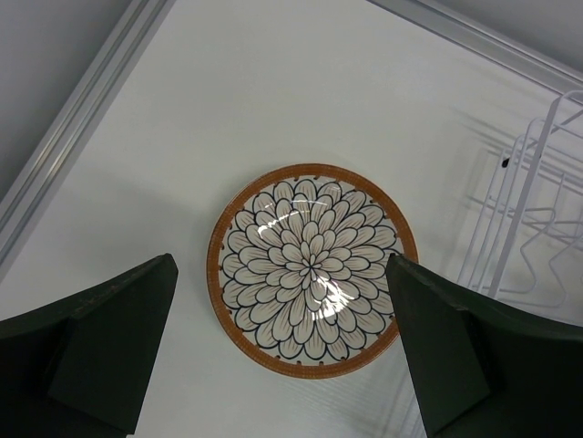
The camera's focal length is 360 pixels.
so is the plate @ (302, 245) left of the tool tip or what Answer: nope
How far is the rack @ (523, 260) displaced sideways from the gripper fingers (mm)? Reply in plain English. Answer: Compared with the fingertips, the rack @ (523, 260) sits off to the side by 261 millimetres right.
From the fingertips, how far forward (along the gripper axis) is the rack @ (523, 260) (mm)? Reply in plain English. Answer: The forward offset of the rack @ (523, 260) from the gripper's fingertips along the tool axis is 133 millimetres.
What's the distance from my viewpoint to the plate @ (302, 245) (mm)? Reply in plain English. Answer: The camera's distance to the plate @ (302, 245) comes out to 365 millimetres.
